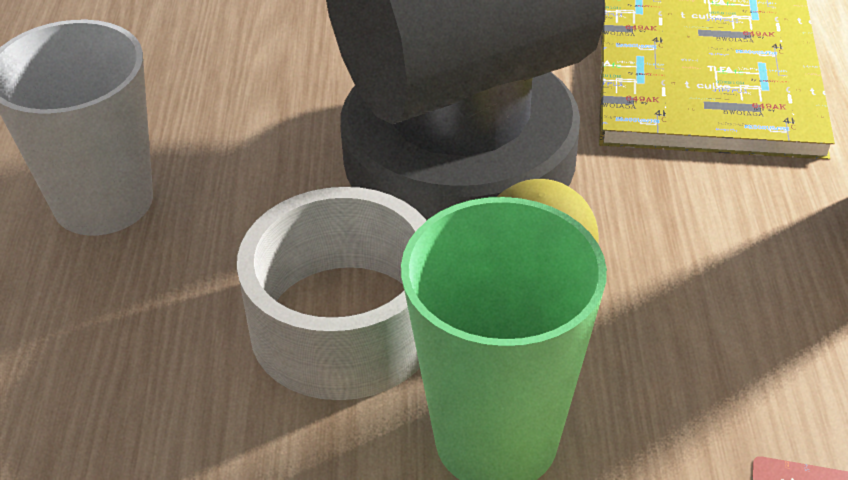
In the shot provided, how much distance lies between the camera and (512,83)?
582 mm

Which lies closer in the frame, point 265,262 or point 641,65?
point 265,262

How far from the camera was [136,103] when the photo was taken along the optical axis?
1.881 feet

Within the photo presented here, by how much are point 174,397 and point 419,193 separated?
0.155m

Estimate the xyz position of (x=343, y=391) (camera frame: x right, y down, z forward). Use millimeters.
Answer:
(-36, 68, 532)

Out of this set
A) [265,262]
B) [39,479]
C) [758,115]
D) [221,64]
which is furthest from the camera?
[221,64]

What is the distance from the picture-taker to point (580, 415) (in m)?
0.527

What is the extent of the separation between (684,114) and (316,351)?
26.9 cm

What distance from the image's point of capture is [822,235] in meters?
0.605

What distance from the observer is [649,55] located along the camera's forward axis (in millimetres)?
698

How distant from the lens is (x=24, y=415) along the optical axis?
53.3 centimetres

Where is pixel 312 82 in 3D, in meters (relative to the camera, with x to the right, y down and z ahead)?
(-0.067, -0.094, 0.705)

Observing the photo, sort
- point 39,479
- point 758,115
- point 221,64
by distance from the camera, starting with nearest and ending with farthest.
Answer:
1. point 39,479
2. point 758,115
3. point 221,64

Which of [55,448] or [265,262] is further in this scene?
[265,262]

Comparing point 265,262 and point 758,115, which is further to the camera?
point 758,115

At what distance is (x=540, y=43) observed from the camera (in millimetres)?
555

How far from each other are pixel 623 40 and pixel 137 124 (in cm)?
29.7

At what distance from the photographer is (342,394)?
53.3 centimetres

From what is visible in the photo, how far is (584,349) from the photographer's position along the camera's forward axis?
448mm

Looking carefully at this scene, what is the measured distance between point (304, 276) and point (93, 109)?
130 mm

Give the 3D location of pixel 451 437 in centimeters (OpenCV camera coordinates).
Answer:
(1.1, 8.0, 48.0)

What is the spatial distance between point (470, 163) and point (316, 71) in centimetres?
15.9

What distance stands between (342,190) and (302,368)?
0.301ft
